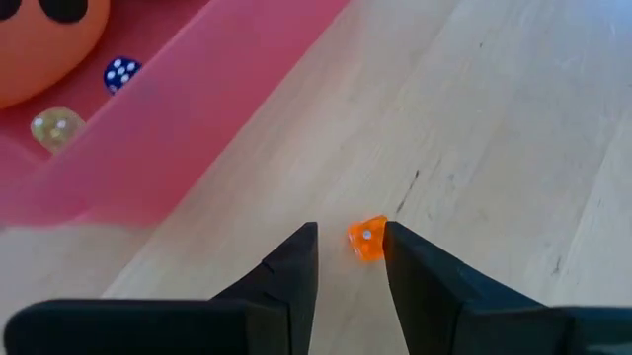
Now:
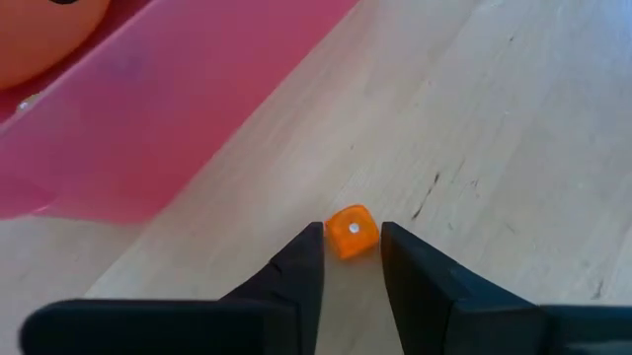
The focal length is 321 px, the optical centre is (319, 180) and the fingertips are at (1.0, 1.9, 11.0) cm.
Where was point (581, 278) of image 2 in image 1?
[542, 257]
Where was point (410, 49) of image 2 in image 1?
[392, 53]
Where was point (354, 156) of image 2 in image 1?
[343, 156]
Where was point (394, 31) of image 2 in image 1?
[378, 35]
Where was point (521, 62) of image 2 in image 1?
[492, 64]
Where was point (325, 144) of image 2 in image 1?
[316, 147]
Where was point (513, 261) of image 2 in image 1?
[485, 244]
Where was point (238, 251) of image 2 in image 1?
[240, 248]
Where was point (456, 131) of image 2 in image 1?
[434, 131]
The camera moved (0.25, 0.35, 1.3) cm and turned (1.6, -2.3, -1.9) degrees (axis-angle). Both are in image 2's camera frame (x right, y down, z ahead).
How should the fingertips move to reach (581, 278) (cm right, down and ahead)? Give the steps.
In image 1: (542, 257)
Lens distortion: small
With the camera's turn undone = (542, 257) rotated by (-1.6, 2.3, 1.9) degrees = (561, 277)
Shift in x = 561 - 581 = -20 px
Pixels from centre = 561 - 319 = 242 px
Depth = (focal length * move right - pixels from centre * move ahead) / shift = (321 * 0.25 - 242 * 1.3) / (-20) = (80.25 - 314.6) / (-20) = -234.35 / (-20) = 11.7 cm
Right of the camera: about 9.7 cm
Down from the camera: about 3.6 cm
From the fingertips = (right, down, depth) - fingertips = (9.7, 3.6, 11.7) - (1.0, 1.9, 11.0) = (8.7, 1.7, 0.7) cm
Between the fingers? no
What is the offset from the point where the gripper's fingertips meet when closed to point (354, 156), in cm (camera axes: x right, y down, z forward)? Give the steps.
In image 1: (343, 156)
Lens distortion: small
With the camera's turn undone = (343, 156) rotated by (-1.6, 2.3, 1.9) degrees = (357, 166)
Shift in y = 166 - 156 = 10 px
Pixels from centre = 166 - 180 = -14 px
Depth = (focal length * move down - pixels from centre * move ahead) / shift = (321 * 0.35 - (-14) * 1.3) / 10 = (112.35 - (-18.2)) / 10 = 130.55 / 10 = 13.1 cm
Right of the camera = (x - centre x) * depth / focal length = (354 - 319) * 13.1 / 321 = 1.4 cm
Down from the camera = (y - centre y) * depth / focal length = (156 - 180) * 13.1 / 321 = -1.0 cm
From the fingertips = (right, down, depth) - fingertips = (1.4, -1.0, 13.1) - (1.0, 1.9, 11.0) = (0.4, -2.9, 2.1) cm
Between the fingers? no
